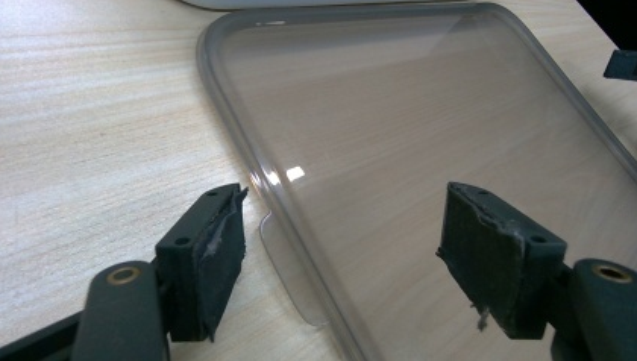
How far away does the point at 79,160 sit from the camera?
0.359 ft

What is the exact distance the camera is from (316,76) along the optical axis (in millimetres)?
174

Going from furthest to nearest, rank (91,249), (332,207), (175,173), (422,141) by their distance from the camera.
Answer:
(422,141), (332,207), (175,173), (91,249)

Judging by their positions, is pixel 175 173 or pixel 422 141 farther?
pixel 422 141

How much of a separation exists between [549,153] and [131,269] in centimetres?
27.9

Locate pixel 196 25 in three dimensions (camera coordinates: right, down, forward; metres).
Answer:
(-0.058, -0.073, 0.155)

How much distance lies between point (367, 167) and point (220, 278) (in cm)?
10.1

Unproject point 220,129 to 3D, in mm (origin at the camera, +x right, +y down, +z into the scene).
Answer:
(-41, -21, 137)

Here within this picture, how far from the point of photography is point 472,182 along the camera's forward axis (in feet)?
0.627

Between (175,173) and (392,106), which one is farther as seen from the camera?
(392,106)

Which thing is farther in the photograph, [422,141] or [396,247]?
[422,141]

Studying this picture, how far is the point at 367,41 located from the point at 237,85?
0.326 ft

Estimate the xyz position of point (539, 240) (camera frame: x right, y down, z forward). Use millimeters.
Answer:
(45, 12, 67)

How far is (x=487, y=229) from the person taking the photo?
3.00 inches

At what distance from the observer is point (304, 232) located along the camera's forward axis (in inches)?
5.22

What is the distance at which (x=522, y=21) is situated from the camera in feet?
1.101

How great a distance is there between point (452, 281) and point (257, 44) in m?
0.149

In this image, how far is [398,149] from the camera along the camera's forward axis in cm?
17.6

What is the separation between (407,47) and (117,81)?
0.176 meters

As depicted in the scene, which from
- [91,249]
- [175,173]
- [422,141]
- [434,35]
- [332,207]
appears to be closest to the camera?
[91,249]

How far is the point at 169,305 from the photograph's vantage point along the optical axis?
0.064 metres

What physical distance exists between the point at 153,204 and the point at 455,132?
0.571ft

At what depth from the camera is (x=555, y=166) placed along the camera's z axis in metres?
0.240
